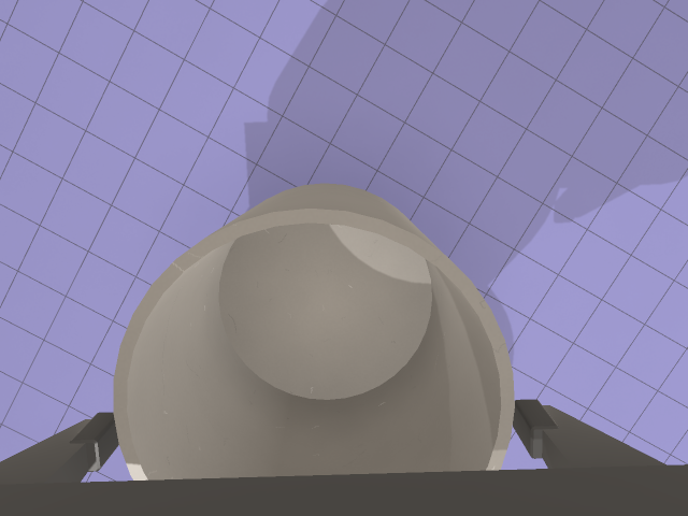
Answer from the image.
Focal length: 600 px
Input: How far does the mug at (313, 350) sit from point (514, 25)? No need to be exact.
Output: approx. 0.14 m
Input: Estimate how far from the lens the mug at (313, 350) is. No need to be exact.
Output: approx. 0.23 m
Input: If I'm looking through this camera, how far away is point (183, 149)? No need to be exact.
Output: approx. 0.22 m
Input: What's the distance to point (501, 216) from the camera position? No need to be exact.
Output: approx. 0.23 m
